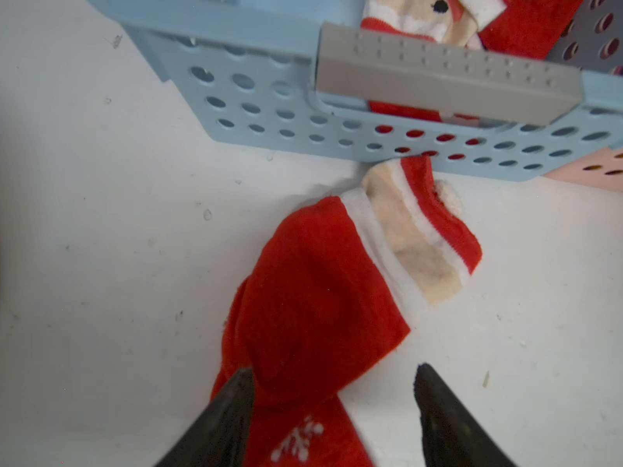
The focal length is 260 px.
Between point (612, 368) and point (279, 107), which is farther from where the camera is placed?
point (612, 368)

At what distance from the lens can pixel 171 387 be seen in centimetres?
12.6

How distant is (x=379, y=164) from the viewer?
143 mm

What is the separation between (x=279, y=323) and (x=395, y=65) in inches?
3.99

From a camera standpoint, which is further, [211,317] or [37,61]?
[37,61]

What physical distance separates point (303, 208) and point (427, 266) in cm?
7.1

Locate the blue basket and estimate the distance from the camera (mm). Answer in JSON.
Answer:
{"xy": [282, 134], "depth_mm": 131}

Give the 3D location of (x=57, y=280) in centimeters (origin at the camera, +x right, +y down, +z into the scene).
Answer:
(-11.8, 2.1, 13.3)

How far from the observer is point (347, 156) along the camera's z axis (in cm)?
14.7

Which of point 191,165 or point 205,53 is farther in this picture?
point 191,165

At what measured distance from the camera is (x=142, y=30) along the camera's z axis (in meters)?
0.08

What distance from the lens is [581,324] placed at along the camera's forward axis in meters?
0.14

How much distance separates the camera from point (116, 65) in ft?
0.52

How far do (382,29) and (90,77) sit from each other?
0.546ft

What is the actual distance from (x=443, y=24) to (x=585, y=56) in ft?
0.25

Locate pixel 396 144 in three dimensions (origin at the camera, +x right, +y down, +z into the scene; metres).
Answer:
(0.043, -0.042, 0.127)

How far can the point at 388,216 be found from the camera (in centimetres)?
13.9

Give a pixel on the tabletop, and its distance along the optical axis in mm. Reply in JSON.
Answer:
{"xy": [121, 262], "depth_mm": 136}

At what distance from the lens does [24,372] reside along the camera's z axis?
0.12 m
